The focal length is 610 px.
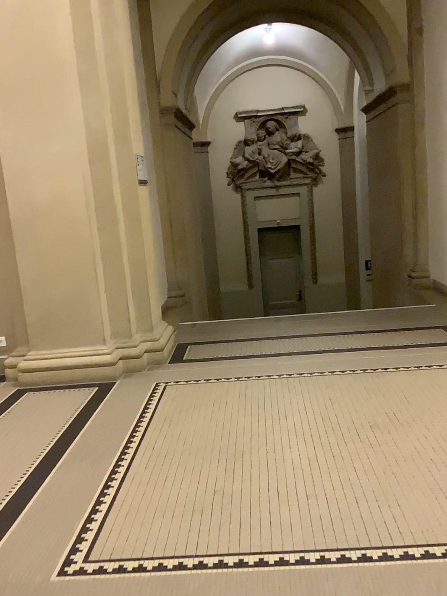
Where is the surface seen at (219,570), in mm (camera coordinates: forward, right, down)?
(2366, -17, 1060)

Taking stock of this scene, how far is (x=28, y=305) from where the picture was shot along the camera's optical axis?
4.96 meters

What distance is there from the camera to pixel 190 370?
4.98 m

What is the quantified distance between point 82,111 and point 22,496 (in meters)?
3.04

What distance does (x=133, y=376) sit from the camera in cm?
496

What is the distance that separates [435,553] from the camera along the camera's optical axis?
2338mm

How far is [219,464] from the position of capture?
3.26 m

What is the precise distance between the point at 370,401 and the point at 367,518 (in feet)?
4.73

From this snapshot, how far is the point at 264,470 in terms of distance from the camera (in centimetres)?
315

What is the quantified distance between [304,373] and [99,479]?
79.5 inches

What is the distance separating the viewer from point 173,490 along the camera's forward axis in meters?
3.02

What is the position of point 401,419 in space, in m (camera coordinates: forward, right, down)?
(3.65, 1.08, 0.73)

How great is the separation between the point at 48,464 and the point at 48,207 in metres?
2.20

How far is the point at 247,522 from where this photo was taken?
2687mm

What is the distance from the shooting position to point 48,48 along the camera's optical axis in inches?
181

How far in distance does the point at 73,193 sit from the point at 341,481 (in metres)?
3.09

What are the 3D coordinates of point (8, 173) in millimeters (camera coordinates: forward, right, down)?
(4816, -1709, -985)
